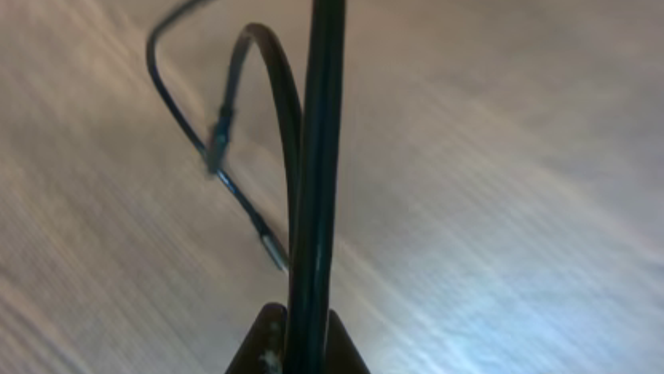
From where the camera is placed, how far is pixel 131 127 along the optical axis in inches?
13.02

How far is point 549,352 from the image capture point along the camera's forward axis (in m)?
0.305

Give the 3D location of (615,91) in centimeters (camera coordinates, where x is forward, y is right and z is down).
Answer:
(32.4, 17.5, -5.9)

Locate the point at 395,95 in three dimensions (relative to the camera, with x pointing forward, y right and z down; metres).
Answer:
(0.328, 0.039, -0.059)

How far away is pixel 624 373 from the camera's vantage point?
0.993ft

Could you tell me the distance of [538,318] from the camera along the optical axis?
1.009ft

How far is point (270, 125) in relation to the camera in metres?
0.328

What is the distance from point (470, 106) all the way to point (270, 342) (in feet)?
0.903

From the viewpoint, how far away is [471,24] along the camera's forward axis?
0.333m

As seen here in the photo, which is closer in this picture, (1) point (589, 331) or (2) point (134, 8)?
(1) point (589, 331)

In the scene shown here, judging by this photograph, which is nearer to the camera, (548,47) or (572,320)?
(572,320)

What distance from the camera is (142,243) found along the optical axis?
1.050ft

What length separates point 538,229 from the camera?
315mm

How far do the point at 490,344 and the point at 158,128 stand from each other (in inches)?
9.47

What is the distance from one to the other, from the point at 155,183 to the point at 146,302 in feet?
0.241

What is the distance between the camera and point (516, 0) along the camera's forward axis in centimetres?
33.5

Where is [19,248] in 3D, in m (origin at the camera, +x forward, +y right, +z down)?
(0.322, -0.198, 0.039)

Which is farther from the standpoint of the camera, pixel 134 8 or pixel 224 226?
pixel 134 8

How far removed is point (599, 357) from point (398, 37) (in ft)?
0.728

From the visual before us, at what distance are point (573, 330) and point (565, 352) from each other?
13 millimetres

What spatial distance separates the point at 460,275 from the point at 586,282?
0.072 metres
